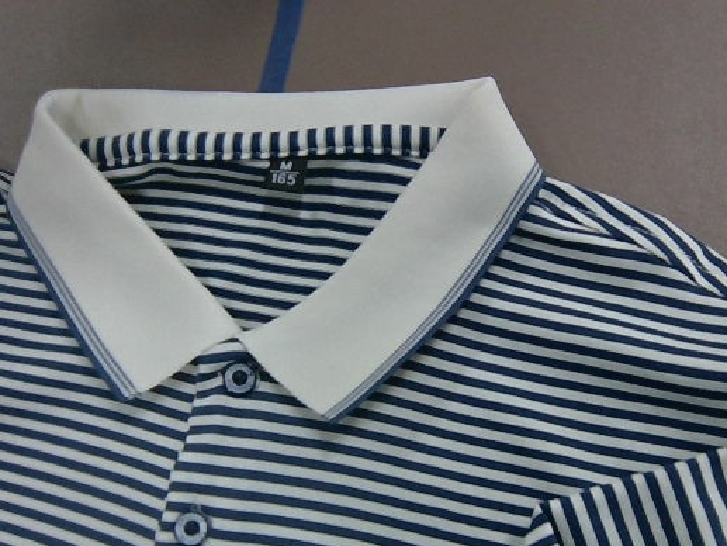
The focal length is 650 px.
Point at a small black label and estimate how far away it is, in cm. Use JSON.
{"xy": [286, 175], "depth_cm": 23.3}
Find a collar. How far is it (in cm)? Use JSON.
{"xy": [142, 315], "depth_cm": 22.3}
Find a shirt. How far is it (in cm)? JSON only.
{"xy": [370, 397], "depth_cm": 21.8}
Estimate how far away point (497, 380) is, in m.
0.215
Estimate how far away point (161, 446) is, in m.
0.220
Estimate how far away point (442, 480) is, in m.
0.209
